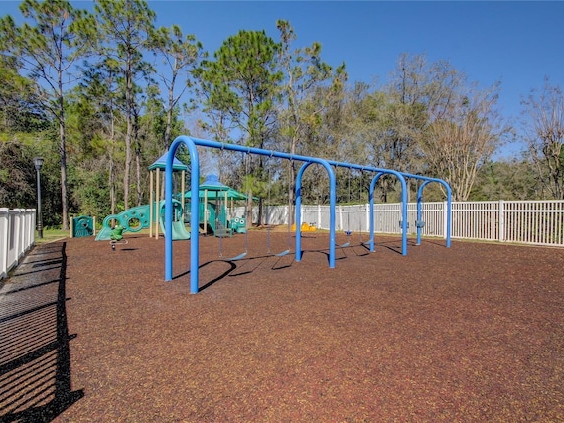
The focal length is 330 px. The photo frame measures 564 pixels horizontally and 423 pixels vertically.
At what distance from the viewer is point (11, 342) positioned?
309 cm

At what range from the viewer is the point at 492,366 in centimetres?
258

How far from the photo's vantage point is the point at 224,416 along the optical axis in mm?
2006

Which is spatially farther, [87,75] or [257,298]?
[87,75]

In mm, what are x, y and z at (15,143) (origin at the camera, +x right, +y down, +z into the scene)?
(-16045, -4102, 20587)

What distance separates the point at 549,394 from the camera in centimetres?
218

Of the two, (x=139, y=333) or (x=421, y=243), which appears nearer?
(x=139, y=333)

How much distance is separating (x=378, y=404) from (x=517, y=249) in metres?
10.5

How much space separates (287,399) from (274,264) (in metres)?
5.59

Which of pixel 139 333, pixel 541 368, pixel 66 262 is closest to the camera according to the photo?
pixel 541 368

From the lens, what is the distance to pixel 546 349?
9.46 feet

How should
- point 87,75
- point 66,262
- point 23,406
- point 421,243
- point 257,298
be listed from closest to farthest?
point 23,406
point 257,298
point 66,262
point 421,243
point 87,75

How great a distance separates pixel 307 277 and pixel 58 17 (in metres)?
20.9

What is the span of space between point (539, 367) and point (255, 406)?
2.22m

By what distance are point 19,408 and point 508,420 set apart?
2928 mm

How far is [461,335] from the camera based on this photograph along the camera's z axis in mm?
3238

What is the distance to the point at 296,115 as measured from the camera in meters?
21.9

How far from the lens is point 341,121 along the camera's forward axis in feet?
84.3

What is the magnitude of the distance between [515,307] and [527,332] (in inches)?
38.7

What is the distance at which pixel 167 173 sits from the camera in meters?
5.94

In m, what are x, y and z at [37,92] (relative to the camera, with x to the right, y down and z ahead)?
(-13.62, -6.61, 19.00)

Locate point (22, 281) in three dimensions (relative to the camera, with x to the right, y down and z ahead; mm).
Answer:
(-4313, 1163, 5679)

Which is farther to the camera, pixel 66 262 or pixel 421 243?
pixel 421 243
